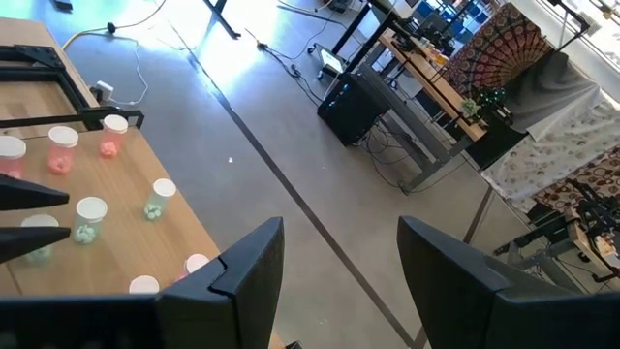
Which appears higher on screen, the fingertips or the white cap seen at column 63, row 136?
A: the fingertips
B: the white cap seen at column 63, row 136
B
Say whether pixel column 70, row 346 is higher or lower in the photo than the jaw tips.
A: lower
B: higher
A
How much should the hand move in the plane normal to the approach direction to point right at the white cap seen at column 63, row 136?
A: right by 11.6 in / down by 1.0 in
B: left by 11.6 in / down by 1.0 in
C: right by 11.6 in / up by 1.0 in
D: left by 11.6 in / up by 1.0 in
B
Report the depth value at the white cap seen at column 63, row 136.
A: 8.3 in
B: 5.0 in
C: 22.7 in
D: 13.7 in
D
